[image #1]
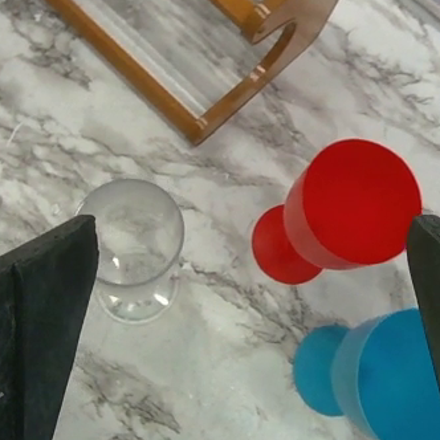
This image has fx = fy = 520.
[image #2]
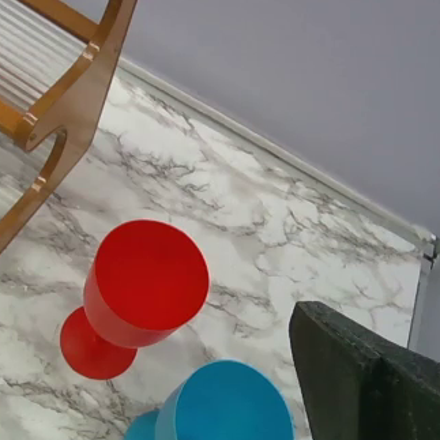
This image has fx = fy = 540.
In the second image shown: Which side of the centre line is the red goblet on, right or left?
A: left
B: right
A
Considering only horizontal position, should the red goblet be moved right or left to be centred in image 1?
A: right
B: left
B
